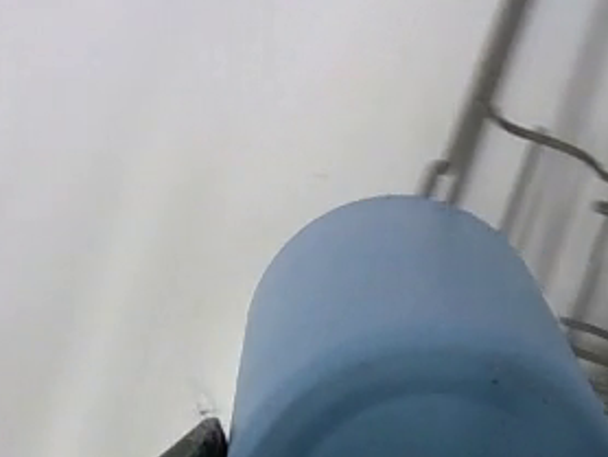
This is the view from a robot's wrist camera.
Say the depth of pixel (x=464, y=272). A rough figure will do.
0.13 meters
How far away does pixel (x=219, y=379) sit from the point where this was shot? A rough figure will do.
0.46 meters
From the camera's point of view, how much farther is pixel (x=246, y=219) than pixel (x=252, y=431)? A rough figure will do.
0.36 meters
